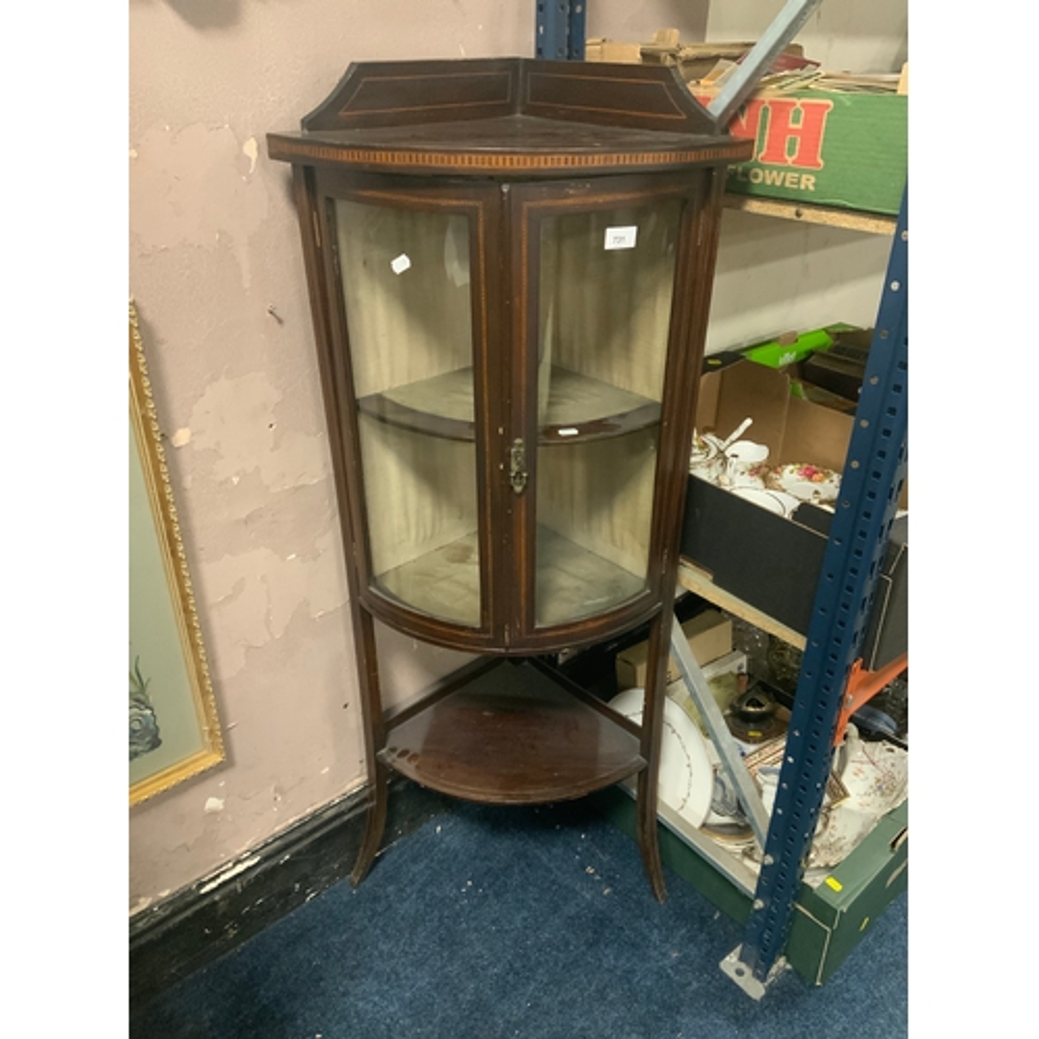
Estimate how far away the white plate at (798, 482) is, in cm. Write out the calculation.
Edge pixels: (767, 473), (838, 492)
True size ~ 12.3 cm
Size in pixels = sqrt((838 - 767)**2 + (492 - 473)**2) = 73 px
Focal length ~ 850 px
Depth = focal length * true size / size in pixels = 850 * 12.3 / 73 = 143.2 cm
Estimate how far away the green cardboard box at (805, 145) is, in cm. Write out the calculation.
Edge pixels: (728, 174), (907, 174)
True size ~ 21.7 cm
Size in pixels = 907 - 728 = 179 px
Depth = focal length * true size / size in pixels = 850 * 21.7 / 179 = 103.0 cm
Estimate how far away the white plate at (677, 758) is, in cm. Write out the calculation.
Edge pixels: (629, 688), (702, 825)
True size ~ 30.6 cm
Size in pixels = sqrt((702 - 629)**2 + (825 - 688)**2) = 155 px
Depth = focal length * true size / size in pixels = 850 * 30.6 / 155 = 167.8 cm
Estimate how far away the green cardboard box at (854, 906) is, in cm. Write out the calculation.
Edge pixels: (907, 820), (787, 960)
True size ~ 31.0 cm
Size in pixels = sqrt((907 - 787)**2 + (960 - 820)**2) = 184 px
Depth = focal length * true size / size in pixels = 850 * 31.0 / 184 = 143.2 cm
